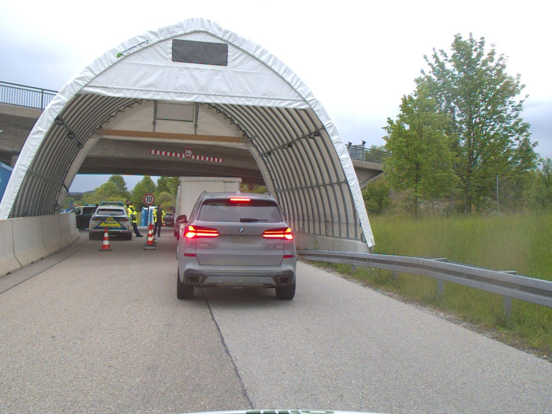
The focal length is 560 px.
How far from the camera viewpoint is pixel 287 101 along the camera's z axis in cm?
1655

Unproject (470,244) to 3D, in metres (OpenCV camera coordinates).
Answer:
(4.37, 0.81, 12.69)

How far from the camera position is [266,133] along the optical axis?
23.7 metres

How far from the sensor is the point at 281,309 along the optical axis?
8.53 metres

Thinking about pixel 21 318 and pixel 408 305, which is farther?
pixel 408 305

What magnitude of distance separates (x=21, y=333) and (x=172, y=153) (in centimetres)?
3241

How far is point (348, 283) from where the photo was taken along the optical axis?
11.7 metres

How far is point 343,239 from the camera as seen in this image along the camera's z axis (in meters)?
18.6

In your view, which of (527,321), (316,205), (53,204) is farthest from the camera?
(53,204)

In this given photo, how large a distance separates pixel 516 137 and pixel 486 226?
21.2m

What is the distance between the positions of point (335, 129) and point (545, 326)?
396 inches

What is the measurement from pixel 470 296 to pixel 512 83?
27.1m

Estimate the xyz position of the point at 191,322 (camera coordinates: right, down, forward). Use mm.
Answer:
(-1179, 1526, 7744)

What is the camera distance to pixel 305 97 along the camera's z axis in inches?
657

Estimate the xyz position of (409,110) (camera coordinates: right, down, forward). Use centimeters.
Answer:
(656, -452, 2761)

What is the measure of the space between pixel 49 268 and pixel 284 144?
11264 mm

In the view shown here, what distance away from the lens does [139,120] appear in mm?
25218

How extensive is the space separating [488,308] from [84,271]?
8.78 metres

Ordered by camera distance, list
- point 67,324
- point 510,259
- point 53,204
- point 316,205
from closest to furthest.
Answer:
point 67,324 → point 510,259 → point 316,205 → point 53,204

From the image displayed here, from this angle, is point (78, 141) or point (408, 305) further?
point (78, 141)

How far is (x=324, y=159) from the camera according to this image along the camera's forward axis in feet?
62.6

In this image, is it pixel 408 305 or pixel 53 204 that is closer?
pixel 408 305

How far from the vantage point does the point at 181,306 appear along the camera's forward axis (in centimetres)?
849
